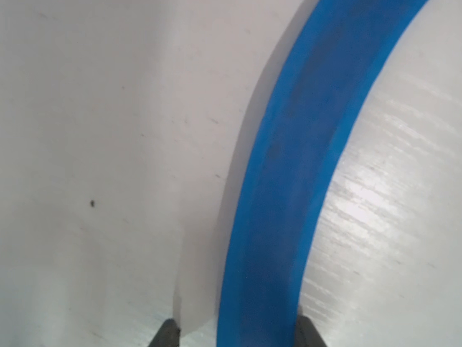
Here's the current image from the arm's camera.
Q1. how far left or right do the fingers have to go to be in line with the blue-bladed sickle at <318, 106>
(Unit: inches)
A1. 0.9 inches to the right

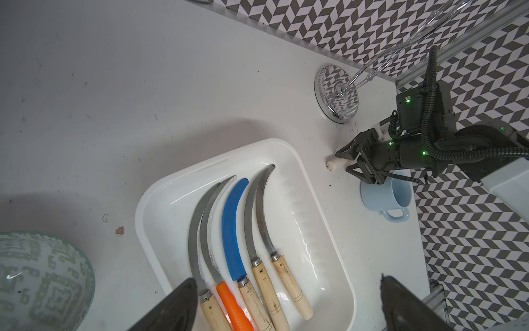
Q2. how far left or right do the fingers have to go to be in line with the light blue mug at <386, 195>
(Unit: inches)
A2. 10.1 inches to the right

